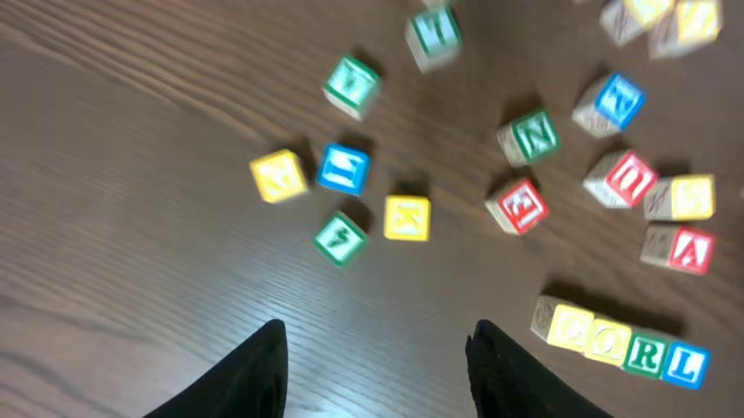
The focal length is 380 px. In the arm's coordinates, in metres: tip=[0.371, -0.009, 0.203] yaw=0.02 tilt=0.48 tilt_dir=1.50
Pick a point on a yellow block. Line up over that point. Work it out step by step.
Yellow block: at (277, 168)
Spot straight below the gripper: (360, 258)
Offset right in the picture ≈ -0.060 m
Offset up in the picture ≈ 0.066 m
Picture right, in the arm's axes = (cos(yaw), sin(yaw)) = (cos(0.02), sin(0.02)) = (1.000, 0.020)
Picture up, in the arm's axes = (-sin(yaw), cos(yaw)) = (-0.020, 1.000)
Move = offset right × picture right + offset up × picture up = -0.060 × (1.000, 0.020) + 0.066 × (-0.020, 1.000) = (-0.061, 0.065) m
New position = tip + move = (0.371, -0.009) + (-0.061, 0.065) = (0.310, 0.056) m
Length of the move = √((-0.061)² + 0.065²) = 0.089 m
Lined up already (within 0.02 m)? 0.089 ≥ 0.02, so no
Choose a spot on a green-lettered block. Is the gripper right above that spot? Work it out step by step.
Green-lettered block: at (342, 237)
Spot straight below the gripper: (360, 258)
Offset right in the picture ≈ -0.014 m
Offset up in the picture ≈ 0.018 m
Picture right, in the arm's axes = (cos(yaw), sin(yaw)) = (cos(0.02), sin(0.02)) = (1.000, 0.020)
Picture up, in the arm's axes = (-sin(yaw), cos(yaw)) = (-0.020, 1.000)
Move = offset right × picture right + offset up × picture up = -0.014 × (1.000, 0.020) + 0.018 × (-0.020, 1.000) = (-0.014, 0.018) m
New position = tip + move = (0.371, -0.009) + (-0.014, 0.018) = (0.357, 0.009) m
Length of the move = √((-0.014)² + 0.018²) = 0.023 m
Lined up (within 0.02 m)? 0.023 ≥ 0.02, so no
